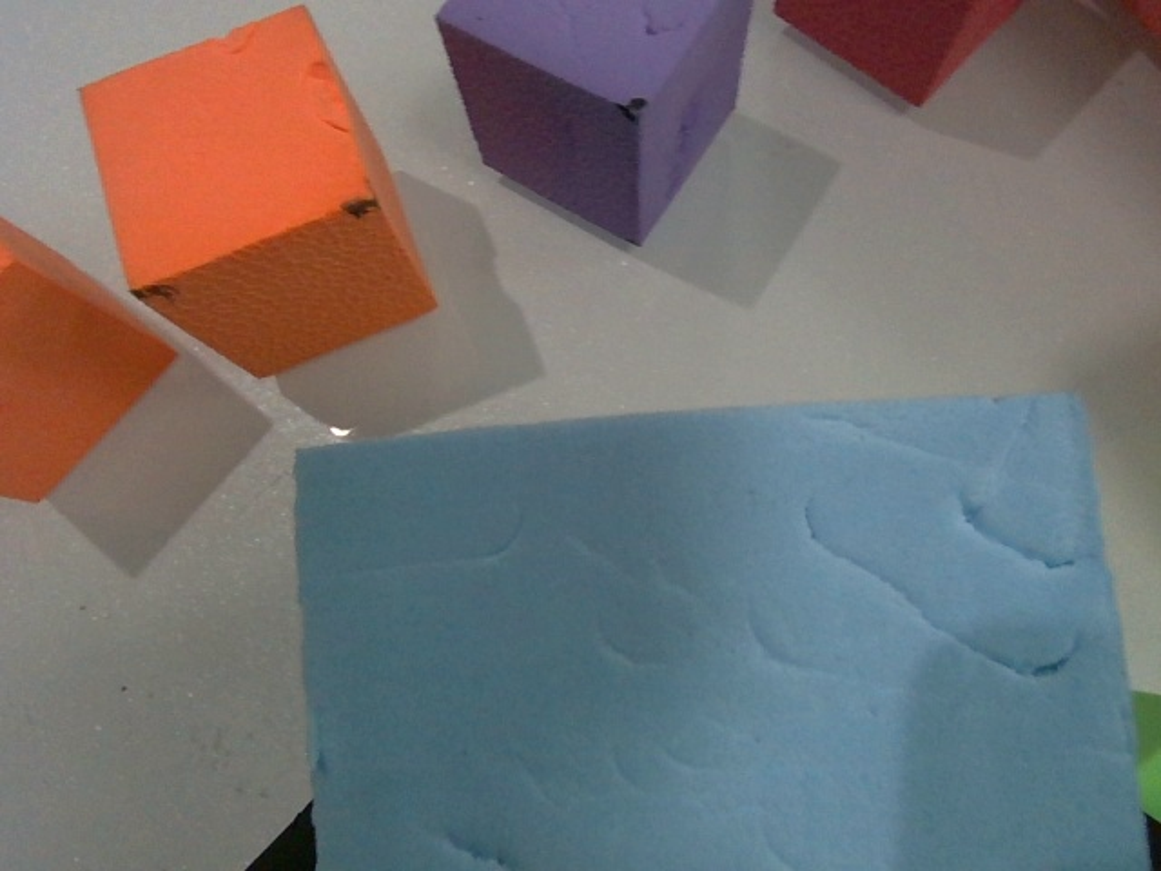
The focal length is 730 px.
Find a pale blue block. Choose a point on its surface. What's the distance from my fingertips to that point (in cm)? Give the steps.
Where the fingertips would meet: at (643, 598), depth ≈ 10.2 cm
Pale blue block: at (755, 639), depth ≈ 5.4 cm
Ahead = object depth - fingertip depth = 5.4 - 10.2 = -4.8 cm
Right of the fingertips ≈ 0.4 cm
Down from the fingertips ≈ -0.7 cm
Total distance = √(ahead² + right² + down²) = √((-4.8)² + 0.4² + (-0.7)²) = 4.9 cm
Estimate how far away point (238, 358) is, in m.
0.199
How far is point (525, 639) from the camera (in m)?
0.054
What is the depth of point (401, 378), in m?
0.216
